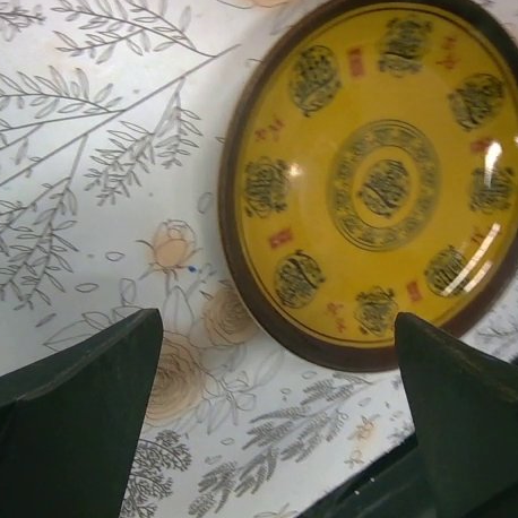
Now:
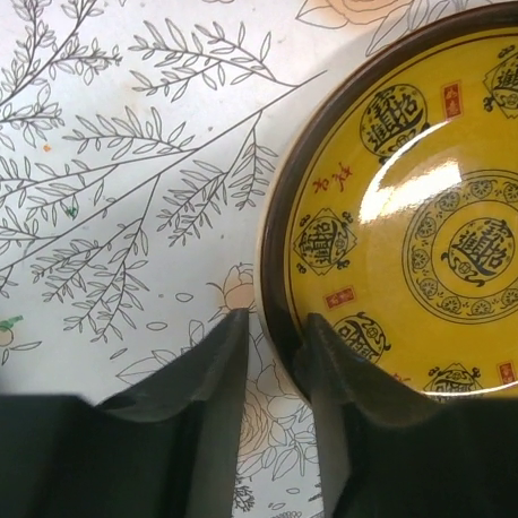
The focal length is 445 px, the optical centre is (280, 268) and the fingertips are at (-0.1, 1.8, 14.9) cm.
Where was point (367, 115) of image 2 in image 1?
[294, 72]
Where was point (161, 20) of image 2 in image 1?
out of view
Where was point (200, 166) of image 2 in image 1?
[127, 127]
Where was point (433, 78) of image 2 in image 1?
[342, 42]
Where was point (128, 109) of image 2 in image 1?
[52, 68]
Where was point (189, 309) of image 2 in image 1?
[120, 268]
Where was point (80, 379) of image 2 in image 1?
[2, 352]
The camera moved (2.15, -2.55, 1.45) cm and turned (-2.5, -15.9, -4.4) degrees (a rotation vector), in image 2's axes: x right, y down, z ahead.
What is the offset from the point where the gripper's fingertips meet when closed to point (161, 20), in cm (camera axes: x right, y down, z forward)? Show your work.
In image 1: out of view, so can't triangulate
Estimated depth: about 13.5 cm
Right of the camera = (x - centre x) * depth / focal length = (161 - 280) * 13.5 / 445 = -3.6 cm
Down from the camera = (y - centre y) * depth / focal length = (20 - 268) * 13.5 / 445 = -7.5 cm
Offset = (right, down, depth) - fingertips = (-3.6, -7.5, 13.5) - (-0.1, 1.8, 14.9) = (-3.5, -9.3, -1.4) cm
Between the fingers? no
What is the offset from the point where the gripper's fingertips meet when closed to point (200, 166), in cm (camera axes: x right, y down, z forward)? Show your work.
In image 1: (127, 127)
Lens distortion: small
With the camera's turn undone = (127, 127) rotated by (2.5, 15.9, 4.4) degrees = (266, 107)
Disparity in x = 266 - 200 = 66 px
Pixels from centre = 266 - 280 = -14 px
Depth = (focal length * move right - pixels from centre * move ahead) / disparity = (445 * 2.15 - (-14) * 1.45) / 66 = (956.75 - (-20.3)) / 66 = 977.05 / 66 = 14.8 cm
Right of the camera = (x - centre x) * depth / focal length = (200 - 280) * 14.8 / 445 = -2.7 cm
Down from the camera = (y - centre y) * depth / focal length = (166 - 268) * 14.8 / 445 = -3.4 cm
Offset = (right, down, depth) - fingertips = (-2.7, -3.4, 14.8) - (-0.1, 1.8, 14.9) = (-2.6, -5.2, -0.1) cm
Between the fingers? no
